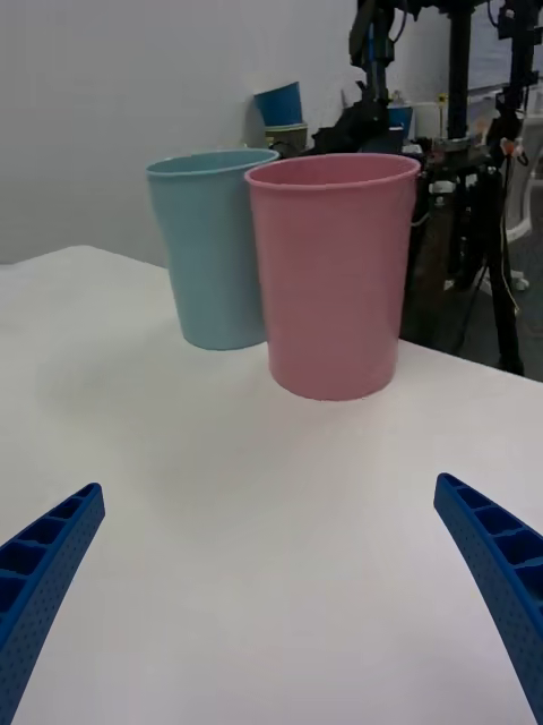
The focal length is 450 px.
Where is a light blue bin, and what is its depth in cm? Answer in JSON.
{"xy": [215, 261], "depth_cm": 51.9}
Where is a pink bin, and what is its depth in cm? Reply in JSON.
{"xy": [332, 283], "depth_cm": 40.3}
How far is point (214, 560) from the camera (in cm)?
32.9
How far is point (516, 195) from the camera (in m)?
2.143
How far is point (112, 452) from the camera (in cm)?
43.9
